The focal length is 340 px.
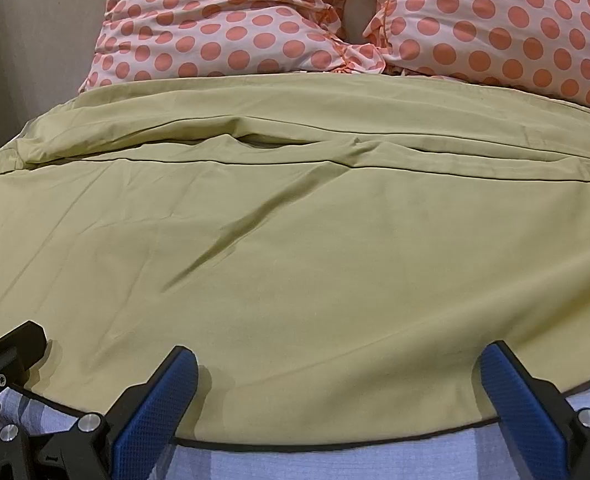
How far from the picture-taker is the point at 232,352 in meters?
0.121

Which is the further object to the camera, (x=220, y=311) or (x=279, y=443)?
(x=220, y=311)

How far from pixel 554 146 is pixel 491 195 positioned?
0.112m

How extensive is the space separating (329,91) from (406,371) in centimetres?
27.8

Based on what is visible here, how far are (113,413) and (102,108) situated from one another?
0.433m

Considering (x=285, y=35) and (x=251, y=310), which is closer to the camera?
(x=251, y=310)

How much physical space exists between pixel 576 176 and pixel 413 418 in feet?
0.688

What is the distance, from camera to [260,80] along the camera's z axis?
0.374 meters

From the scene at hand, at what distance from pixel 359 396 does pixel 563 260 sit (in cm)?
12.7

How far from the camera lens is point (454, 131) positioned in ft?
0.779

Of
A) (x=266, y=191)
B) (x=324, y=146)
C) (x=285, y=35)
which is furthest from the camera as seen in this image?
(x=285, y=35)

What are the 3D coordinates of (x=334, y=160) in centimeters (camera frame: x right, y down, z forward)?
(2.5, -5.1, 21.3)

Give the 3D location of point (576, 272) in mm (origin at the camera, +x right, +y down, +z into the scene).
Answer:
(125, 14, 114)

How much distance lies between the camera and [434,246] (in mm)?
153

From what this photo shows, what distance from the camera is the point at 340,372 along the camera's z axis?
10.6 centimetres

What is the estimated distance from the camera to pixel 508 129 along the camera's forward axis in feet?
0.763

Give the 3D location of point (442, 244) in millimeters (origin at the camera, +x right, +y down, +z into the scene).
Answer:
(71, 2, 153)

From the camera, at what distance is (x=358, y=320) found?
0.127m

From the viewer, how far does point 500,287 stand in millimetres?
126

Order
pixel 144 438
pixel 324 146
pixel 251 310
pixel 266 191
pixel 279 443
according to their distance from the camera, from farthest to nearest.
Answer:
pixel 324 146, pixel 266 191, pixel 251 310, pixel 279 443, pixel 144 438

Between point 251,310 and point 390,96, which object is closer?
point 251,310

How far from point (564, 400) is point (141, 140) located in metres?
0.321

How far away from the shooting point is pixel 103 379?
0.372 feet
